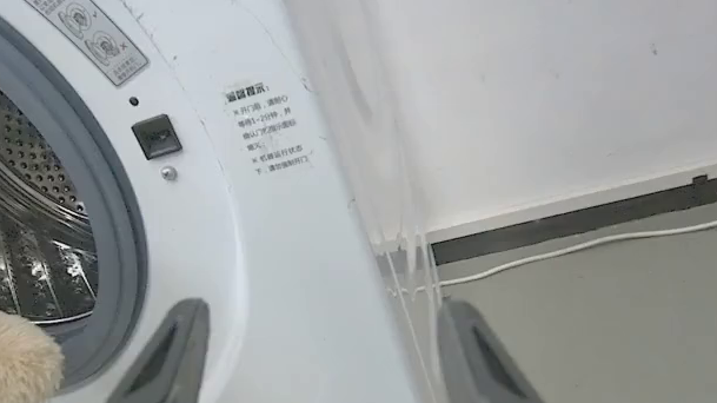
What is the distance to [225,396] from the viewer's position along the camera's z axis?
383 mm

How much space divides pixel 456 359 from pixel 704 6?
82.9 centimetres

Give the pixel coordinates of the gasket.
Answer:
(110, 218)

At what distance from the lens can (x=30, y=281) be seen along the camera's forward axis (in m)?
0.479

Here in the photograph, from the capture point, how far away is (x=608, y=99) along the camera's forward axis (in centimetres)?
82.7

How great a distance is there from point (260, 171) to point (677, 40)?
0.687m

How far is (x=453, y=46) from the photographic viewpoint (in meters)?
0.800

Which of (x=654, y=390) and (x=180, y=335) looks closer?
(x=180, y=335)

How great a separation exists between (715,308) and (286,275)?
0.615 metres

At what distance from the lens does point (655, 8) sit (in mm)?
774

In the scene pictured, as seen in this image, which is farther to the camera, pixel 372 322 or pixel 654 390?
pixel 654 390

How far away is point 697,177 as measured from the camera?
85.4 cm

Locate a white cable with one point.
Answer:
(675, 230)

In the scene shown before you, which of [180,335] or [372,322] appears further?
[372,322]

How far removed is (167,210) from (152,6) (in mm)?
119

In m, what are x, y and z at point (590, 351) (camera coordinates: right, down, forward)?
(0.284, 0.185, 0.717)

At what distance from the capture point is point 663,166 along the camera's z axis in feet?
2.831

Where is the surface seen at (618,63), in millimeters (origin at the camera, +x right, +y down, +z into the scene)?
(333, -176, 804)

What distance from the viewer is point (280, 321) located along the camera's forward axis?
1.152ft
